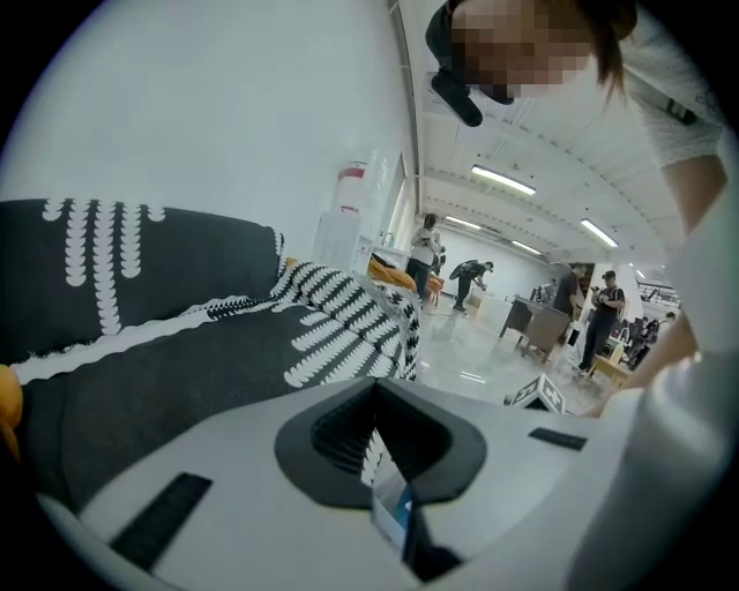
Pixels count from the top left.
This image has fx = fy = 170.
Operator: Locate any long ceiling strip lights with one point. Write 'can't see it' for anything that's not in the picture.
Robot: column 504, row 179
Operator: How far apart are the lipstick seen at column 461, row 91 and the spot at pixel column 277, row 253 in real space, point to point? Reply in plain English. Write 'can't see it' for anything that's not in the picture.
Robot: can't see it
